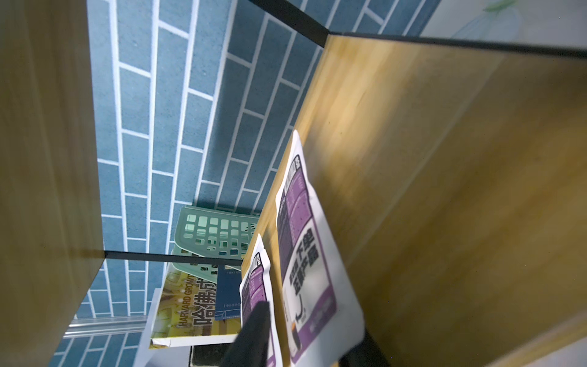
Prompt: Operator question: how far should I jog the arm left/right and up/down to center on the purple pouch seen at (304, 264)?
Response: right 0.003 m / up 0.014 m

Prompt: How far in the gripper's pointing direction does the purple pouch seen at (304, 264) lie beyond the fingertips?
Response: 0.010 m

